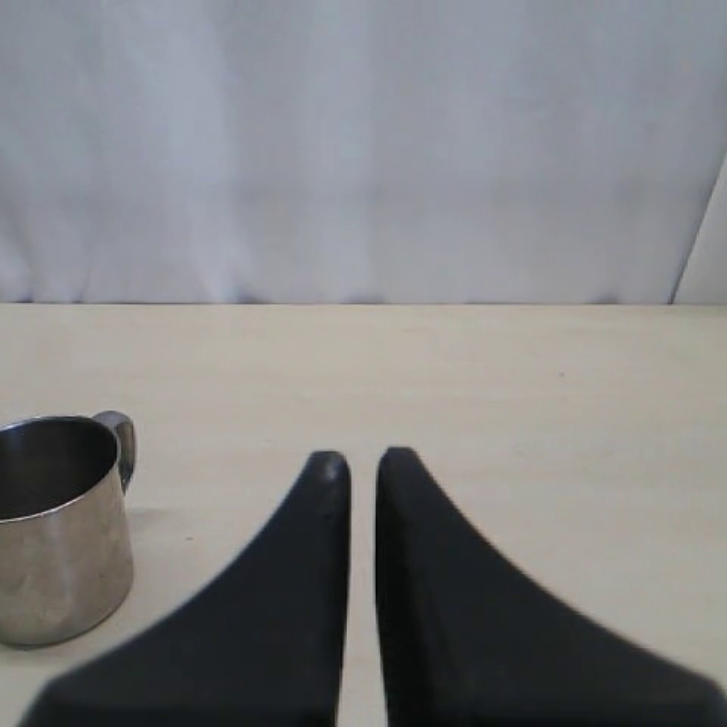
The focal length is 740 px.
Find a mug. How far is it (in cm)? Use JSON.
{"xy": [28, 496], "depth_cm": 40.2}
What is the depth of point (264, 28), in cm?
60.7
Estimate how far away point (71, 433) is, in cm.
39.4
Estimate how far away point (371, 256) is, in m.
0.705
